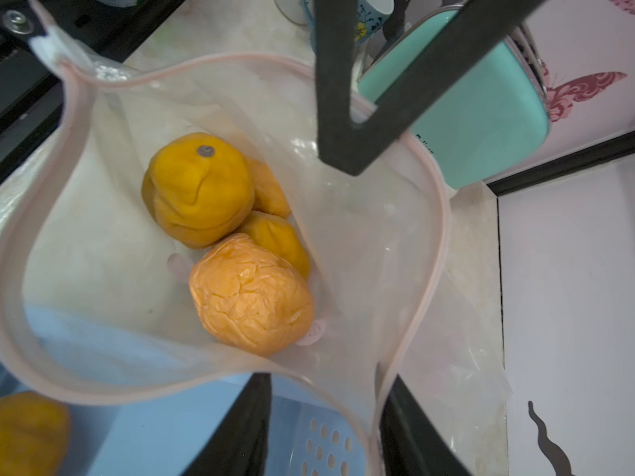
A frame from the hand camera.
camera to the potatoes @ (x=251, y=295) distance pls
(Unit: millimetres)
161 millimetres

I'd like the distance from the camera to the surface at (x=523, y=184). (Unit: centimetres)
63.9 centimetres

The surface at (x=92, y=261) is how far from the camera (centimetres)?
20.0 centimetres

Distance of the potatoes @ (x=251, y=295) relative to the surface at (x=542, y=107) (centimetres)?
40.0 centimetres

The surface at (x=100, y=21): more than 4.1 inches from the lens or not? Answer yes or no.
yes

